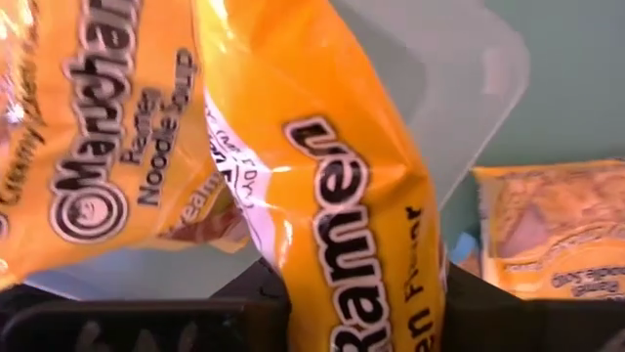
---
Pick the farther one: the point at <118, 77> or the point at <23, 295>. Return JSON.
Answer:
{"answer": "point at <23, 295>"}
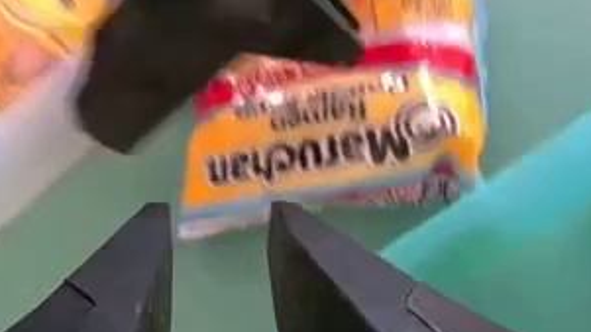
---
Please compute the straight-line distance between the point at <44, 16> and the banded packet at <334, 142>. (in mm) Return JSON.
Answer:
{"answer_mm": 186}
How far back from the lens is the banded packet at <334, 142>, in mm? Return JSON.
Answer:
{"answer_mm": 252}
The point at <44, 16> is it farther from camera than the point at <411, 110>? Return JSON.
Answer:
{"answer": true}
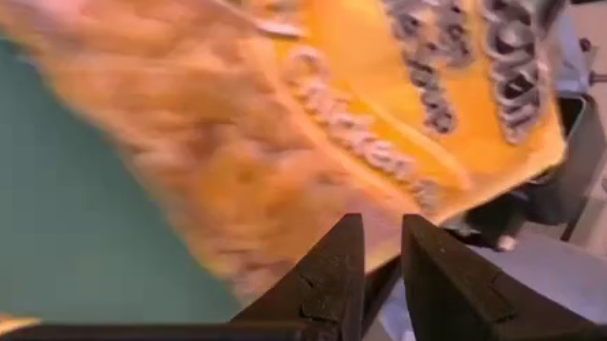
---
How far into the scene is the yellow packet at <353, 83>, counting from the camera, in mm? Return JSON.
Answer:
{"answer_mm": 120}
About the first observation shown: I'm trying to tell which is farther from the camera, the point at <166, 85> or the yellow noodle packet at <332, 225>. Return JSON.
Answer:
{"answer": "point at <166, 85>"}
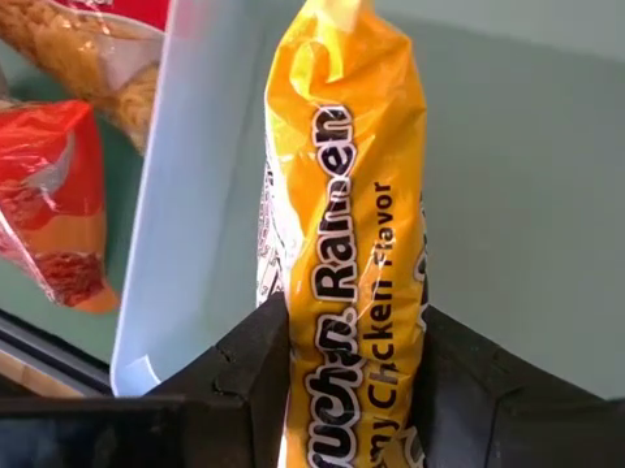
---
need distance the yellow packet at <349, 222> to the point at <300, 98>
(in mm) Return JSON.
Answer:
{"answer_mm": 26}
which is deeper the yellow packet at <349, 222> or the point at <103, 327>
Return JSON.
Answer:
{"answer": "point at <103, 327>"}
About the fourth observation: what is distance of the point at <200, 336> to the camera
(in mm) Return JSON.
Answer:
{"answer_mm": 220}
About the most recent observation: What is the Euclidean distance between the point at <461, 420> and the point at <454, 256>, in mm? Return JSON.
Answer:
{"answer_mm": 136}
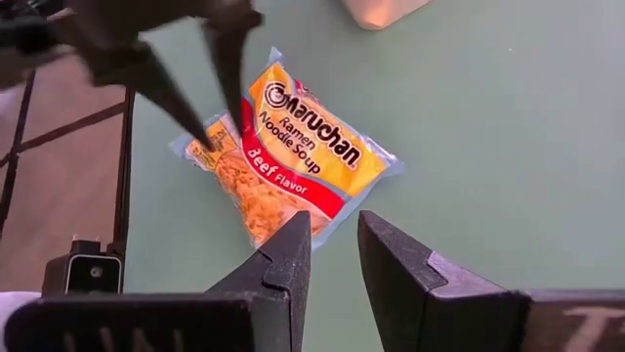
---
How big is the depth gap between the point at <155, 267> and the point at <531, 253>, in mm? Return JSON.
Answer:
{"answer_mm": 78}
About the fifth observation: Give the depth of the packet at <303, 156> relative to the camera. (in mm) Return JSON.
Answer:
{"answer_mm": 235}
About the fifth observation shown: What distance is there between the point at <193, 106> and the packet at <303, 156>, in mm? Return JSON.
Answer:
{"answer_mm": 143}
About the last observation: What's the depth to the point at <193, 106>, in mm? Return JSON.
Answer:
{"answer_mm": 312}
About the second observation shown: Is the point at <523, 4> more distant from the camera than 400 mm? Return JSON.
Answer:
{"answer": false}
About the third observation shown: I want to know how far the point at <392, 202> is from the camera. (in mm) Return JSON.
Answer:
{"answer_mm": 129}
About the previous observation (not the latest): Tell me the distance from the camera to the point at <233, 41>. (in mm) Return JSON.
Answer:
{"answer_mm": 191}
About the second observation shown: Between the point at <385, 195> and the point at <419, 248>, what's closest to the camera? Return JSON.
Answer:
{"answer": "point at <419, 248>"}
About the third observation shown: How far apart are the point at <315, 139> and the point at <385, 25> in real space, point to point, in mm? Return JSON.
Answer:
{"answer_mm": 36}
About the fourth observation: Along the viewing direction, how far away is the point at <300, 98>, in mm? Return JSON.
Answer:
{"answer_mm": 82}
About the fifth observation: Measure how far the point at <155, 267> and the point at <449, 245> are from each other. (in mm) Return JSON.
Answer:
{"answer_mm": 230}
